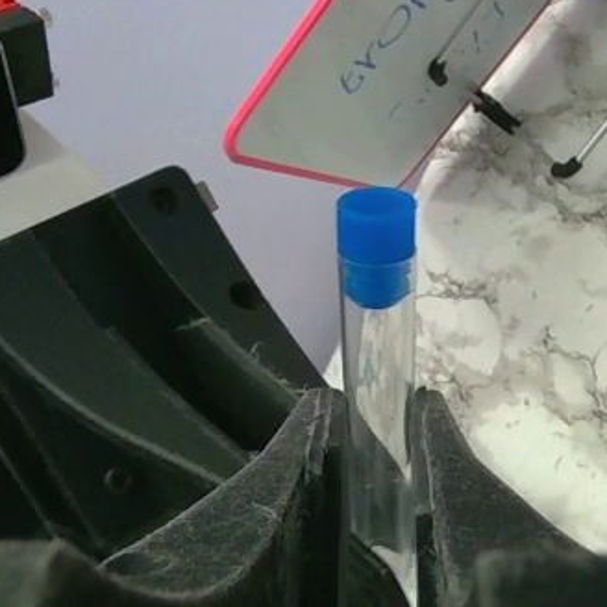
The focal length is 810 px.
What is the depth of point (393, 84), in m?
0.547
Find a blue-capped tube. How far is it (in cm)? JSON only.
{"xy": [374, 232], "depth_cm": 12.2}
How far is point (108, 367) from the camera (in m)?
0.173
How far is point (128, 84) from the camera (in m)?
0.662
